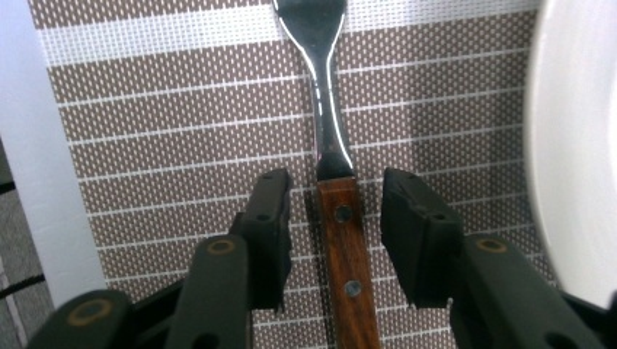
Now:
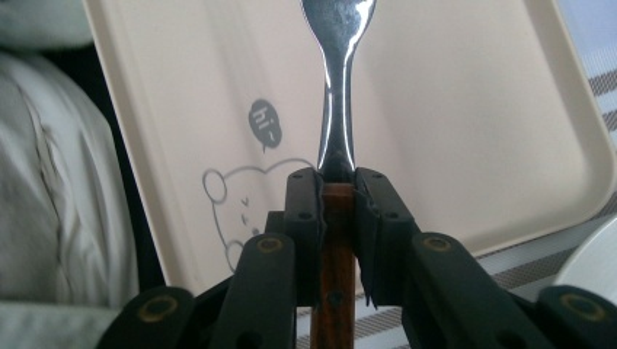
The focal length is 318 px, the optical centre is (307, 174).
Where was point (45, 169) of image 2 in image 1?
out of view
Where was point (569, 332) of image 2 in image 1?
on the gripper
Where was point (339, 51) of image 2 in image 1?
moved
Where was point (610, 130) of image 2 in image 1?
out of view
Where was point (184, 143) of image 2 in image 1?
out of view
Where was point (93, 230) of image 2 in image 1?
out of view
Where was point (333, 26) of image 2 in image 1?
moved
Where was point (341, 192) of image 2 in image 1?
on the gripper
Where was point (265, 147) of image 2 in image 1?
out of view
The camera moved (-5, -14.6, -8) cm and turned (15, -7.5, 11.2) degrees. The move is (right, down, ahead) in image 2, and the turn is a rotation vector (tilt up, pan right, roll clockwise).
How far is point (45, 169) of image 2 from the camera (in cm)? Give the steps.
In image 1: out of view, so can't triangulate
Estimated depth ≈ 24.4 cm
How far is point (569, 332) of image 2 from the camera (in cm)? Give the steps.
In image 1: it moves with the camera, so can't triangulate
Estimated depth ≈ 4.9 cm
